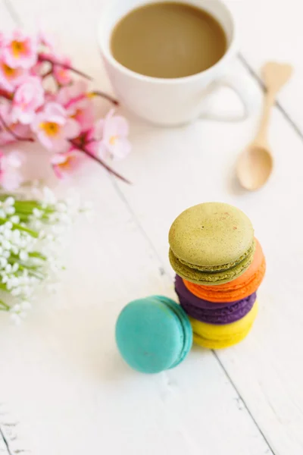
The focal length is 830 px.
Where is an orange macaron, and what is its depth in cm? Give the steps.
Pixel: (235, 285)
Edge pixels: (200, 298), (265, 268)
Span in pixels = sqrt((265 - 200)**2 + (298 - 268)**2) = 72 px
Physical span ~ 3.8 cm
Distance = focal length * physical span / span in pixels = 830 * 3.8 / 72 = 43.8 cm
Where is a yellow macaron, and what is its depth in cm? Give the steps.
Pixel: (223, 331)
Edge pixels: (194, 339), (253, 322)
Span in pixels = sqrt((253 - 194)**2 + (339 - 322)**2) = 61 px
Physical span ~ 3.5 cm
Distance = focal length * physical span / span in pixels = 830 * 3.5 / 61 = 47.6 cm
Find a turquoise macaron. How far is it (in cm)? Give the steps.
Pixel: (153, 334)
Edge pixels: (126, 305), (180, 362)
Span in pixels = sqrt((180 - 126)**2 + (362 - 305)**2) = 79 px
Physical span ~ 4.3 cm
Distance = focal length * physical span / span in pixels = 830 * 4.3 / 79 = 45.2 cm
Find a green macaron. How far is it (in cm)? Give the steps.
Pixel: (211, 243)
Edge pixels: (170, 257), (253, 230)
Span in pixels = sqrt((253 - 170)**2 + (257 - 230)**2) = 87 px
Physical span ~ 4.3 cm
Distance = focal length * physical span / span in pixels = 830 * 4.3 / 87 = 41.0 cm
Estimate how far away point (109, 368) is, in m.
0.487
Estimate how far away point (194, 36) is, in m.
0.538
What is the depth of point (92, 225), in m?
0.535
